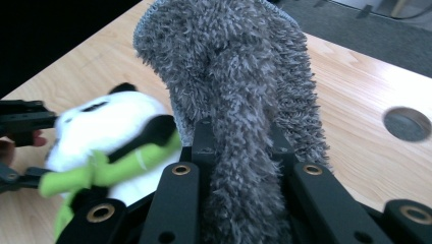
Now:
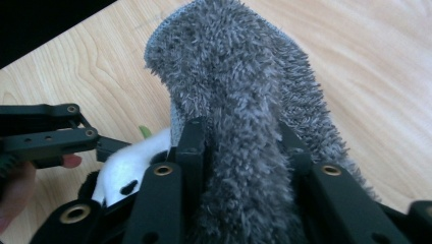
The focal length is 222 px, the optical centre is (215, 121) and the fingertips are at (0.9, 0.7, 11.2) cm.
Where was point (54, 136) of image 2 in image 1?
[29, 115]
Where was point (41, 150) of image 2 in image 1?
[20, 124]
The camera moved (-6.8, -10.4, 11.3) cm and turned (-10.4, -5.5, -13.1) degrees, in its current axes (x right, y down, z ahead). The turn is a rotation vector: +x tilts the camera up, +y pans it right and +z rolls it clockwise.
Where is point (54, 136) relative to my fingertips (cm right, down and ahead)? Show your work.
In image 1: (29, 115)
Lens distortion: small
Corrected for the turn = (29, 115) rotated by (10.4, 5.5, 13.1) degrees = (67, 38)
Disparity in y = 38 - 136 = -98 px
Pixels from centre = 38 - 121 = -83 px
Depth = (focal length × move down - pixels from centre × move ahead) / disparity = (222 × (-10.4) - (-83) × 11.3) / (-98) = (-2308.8 - (-937.9)) / (-98) = -1370.9 / (-98) = 14.0 cm
Right of the camera ≈ -10.3 cm
Down from the camera ≈ 1.0 cm
From the fingertips = (right, down, depth) - fingertips = (-10.3, 1.0, 14.0) - (0.9, 0.7, 11.2) = (-11.2, 0.3, 2.8) cm
Between the fingers? no
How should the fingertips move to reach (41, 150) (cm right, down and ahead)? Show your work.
In image 1: (20, 124)
Lens distortion: small
Corrected for the turn = (20, 124) rotated by (10.4, 5.5, 13.1) degrees = (58, 45)
Disparity in y = 45 - 150 = -105 px
Pixels from centre = 45 - 121 = -76 px
Depth = (focal length × move down - pixels from centre × move ahead) / disparity = (222 × (-10.4) - (-76) × 11.3) / (-105) = (-2308.8 - (-858.8)) / (-105) = -1450 / (-105) = 13.8 cm
Right of the camera = (x - centre x) × depth / focal length = (41 - 215) × 13.8 / 222 = -10.8 cm
Down from the camera = (y - centre y) × depth / focal length = (150 - 121) × 13.8 / 222 = 1.8 cm
From the fingertips = (right, down, depth) - fingertips = (-10.8, 1.8, 13.8) - (0.9, 0.7, 11.2) = (-11.7, 1.1, 2.6) cm
Between the fingers? no
